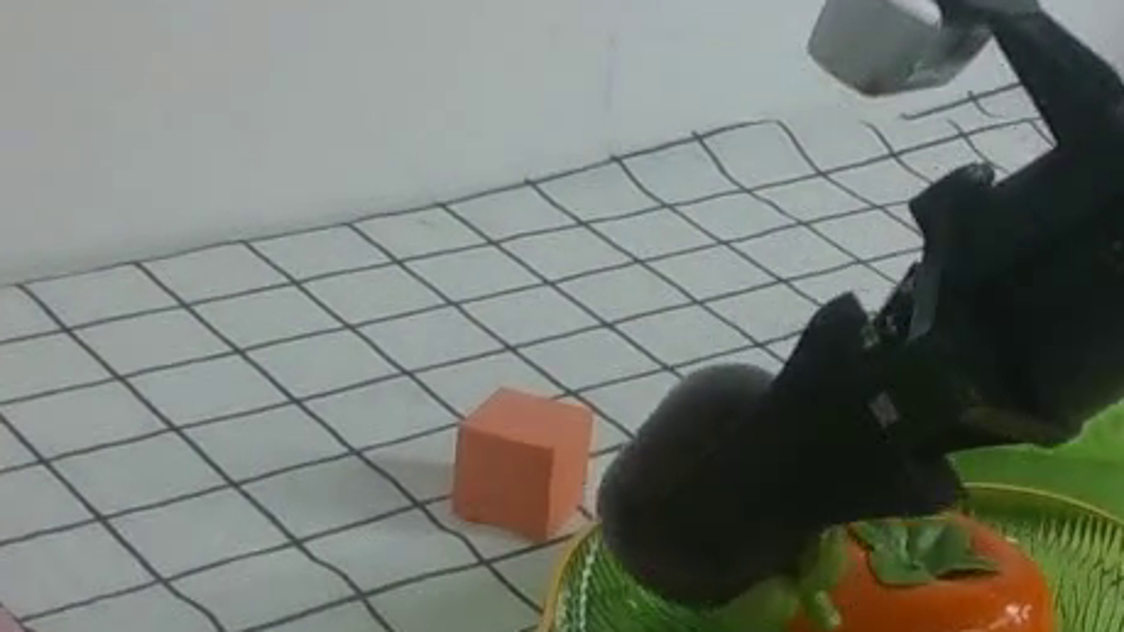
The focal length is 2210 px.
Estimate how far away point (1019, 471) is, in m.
0.80
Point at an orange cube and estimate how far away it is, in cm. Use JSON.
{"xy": [520, 464], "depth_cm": 73.5}
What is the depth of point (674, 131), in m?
1.04
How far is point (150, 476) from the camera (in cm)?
74.8
